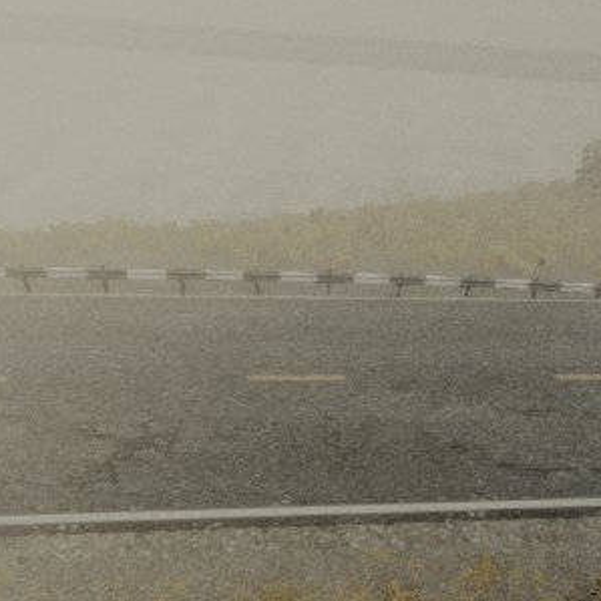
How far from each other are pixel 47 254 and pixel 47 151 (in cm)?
1080

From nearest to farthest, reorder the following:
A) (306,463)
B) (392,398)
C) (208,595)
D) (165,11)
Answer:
(208,595)
(306,463)
(392,398)
(165,11)

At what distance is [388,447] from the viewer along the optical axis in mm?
13444

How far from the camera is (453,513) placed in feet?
39.8

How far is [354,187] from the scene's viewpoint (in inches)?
1029

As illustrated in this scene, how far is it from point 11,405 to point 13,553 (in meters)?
3.66

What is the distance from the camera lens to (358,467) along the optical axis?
13064mm

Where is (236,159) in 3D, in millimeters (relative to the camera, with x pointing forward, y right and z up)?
(28857, -2627, 6203)

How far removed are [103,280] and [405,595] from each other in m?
11.8

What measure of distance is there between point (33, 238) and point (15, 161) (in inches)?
324

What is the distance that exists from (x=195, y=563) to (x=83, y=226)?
1364cm

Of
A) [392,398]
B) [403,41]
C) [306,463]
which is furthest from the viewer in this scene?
[403,41]

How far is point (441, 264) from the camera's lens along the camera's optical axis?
66.1 feet

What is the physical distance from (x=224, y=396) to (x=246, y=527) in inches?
133

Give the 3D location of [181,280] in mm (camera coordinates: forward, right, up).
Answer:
(18335, -3083, 581)

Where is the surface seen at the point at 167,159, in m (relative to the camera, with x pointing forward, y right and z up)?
(28.82, -5.47, 6.09)

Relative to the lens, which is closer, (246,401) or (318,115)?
(246,401)

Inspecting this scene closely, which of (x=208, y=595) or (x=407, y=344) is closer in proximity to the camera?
(x=208, y=595)

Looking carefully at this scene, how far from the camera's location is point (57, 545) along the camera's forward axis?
481 inches

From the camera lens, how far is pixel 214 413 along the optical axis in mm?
14454

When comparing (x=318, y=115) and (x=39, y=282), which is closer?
(x=39, y=282)
